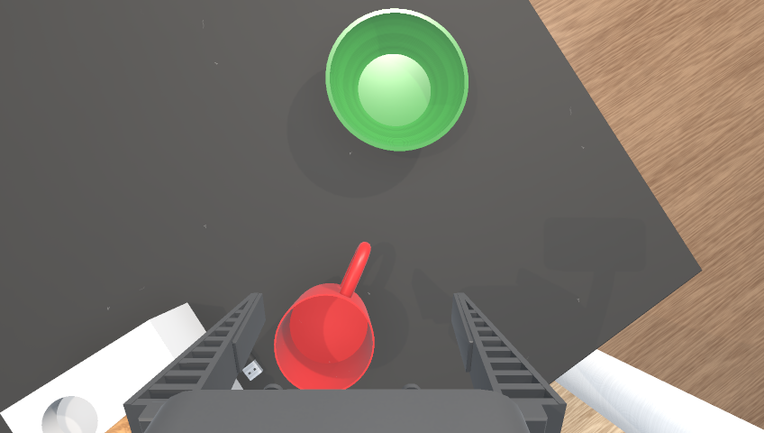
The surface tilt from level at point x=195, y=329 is 90 degrees.
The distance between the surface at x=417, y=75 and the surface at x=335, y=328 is 0.233m.
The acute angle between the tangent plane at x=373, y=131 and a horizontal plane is 43 degrees.
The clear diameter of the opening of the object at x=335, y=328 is 0.068m.
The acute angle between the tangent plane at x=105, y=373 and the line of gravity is 90 degrees.
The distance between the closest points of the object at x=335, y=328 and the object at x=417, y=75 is 0.076m.
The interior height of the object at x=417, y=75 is 0.024m.
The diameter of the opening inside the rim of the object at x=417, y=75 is 0.112m.
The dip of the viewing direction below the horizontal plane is 85 degrees.
